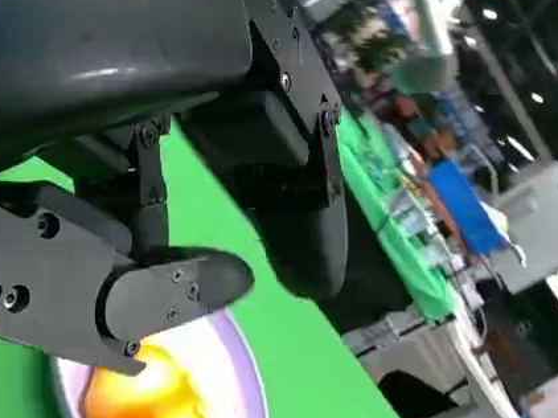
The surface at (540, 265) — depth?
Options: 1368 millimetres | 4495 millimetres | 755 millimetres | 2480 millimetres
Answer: 1368 millimetres
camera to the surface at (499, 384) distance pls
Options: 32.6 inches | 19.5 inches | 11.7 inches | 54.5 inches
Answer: 54.5 inches
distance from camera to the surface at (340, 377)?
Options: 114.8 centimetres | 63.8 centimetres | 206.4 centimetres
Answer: 63.8 centimetres
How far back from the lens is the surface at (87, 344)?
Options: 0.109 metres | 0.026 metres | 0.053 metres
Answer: 0.109 metres
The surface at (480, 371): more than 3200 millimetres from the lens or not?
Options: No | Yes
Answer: No
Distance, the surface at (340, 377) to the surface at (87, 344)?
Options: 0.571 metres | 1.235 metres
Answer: 0.571 metres
